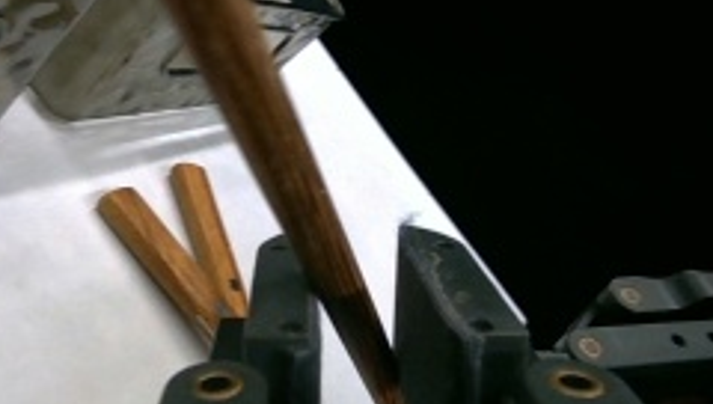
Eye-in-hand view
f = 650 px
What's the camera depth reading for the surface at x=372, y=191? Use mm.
440
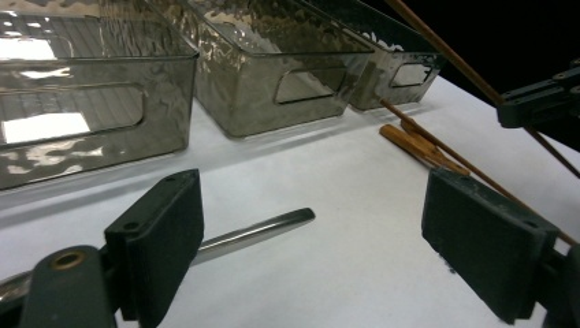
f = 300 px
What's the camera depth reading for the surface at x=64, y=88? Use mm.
145
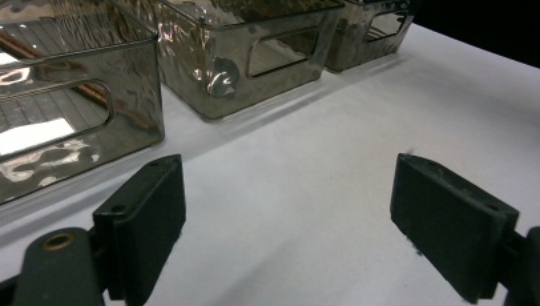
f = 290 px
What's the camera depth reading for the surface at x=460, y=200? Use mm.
71
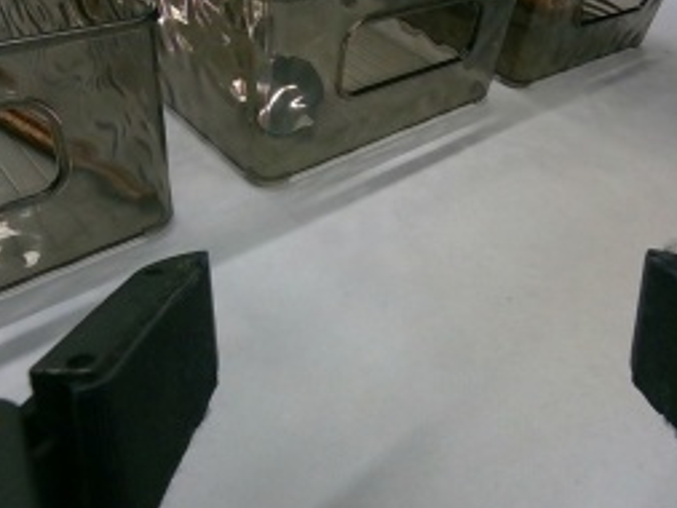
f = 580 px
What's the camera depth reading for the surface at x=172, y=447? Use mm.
83
